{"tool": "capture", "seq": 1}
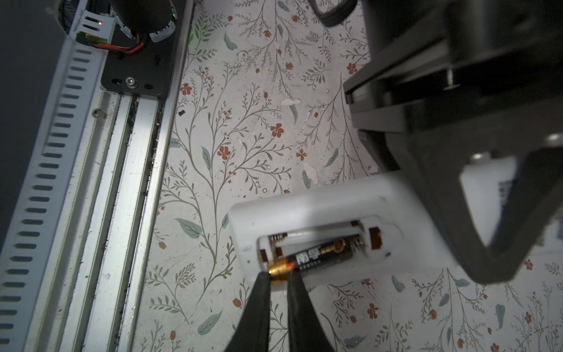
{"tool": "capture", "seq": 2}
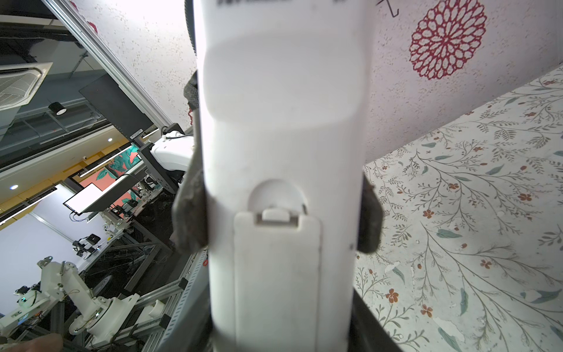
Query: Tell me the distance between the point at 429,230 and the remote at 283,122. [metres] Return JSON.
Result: {"answer_m": 0.417}
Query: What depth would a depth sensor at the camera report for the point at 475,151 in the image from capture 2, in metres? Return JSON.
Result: {"answer_m": 0.411}
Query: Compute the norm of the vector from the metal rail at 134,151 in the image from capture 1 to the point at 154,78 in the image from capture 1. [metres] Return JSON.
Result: {"answer_m": 0.087}
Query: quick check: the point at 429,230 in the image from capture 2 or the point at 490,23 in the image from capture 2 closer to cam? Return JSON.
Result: {"answer": "point at 429,230 in the image from capture 2"}
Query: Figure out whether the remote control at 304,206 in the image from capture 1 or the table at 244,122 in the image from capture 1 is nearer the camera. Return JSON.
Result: {"answer": "remote control"}
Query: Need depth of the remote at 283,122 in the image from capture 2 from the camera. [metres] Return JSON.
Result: {"answer_m": 0.054}
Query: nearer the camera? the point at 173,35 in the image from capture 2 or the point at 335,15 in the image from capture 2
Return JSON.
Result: {"answer": "point at 335,15 in the image from capture 2"}
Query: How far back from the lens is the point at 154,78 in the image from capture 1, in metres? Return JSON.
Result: {"answer_m": 0.241}
